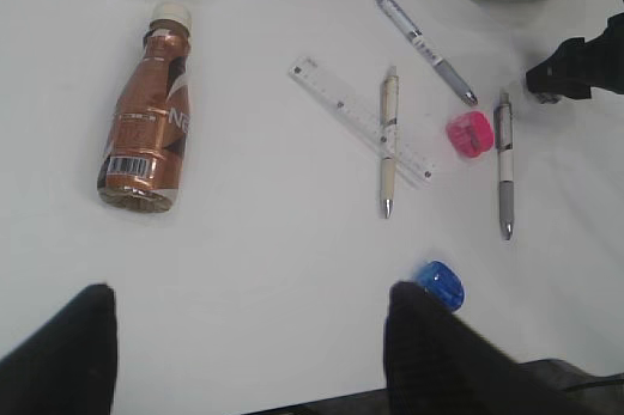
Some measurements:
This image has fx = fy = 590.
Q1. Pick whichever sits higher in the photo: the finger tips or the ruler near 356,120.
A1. the ruler near 356,120

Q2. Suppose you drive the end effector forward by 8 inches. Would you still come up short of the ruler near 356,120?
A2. yep

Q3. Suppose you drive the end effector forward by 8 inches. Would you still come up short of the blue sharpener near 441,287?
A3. yep

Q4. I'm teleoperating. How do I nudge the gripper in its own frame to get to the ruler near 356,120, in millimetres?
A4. right by 98 / down by 75 / forward by 410

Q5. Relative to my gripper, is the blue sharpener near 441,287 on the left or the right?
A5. right

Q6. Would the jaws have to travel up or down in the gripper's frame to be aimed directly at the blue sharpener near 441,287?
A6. down

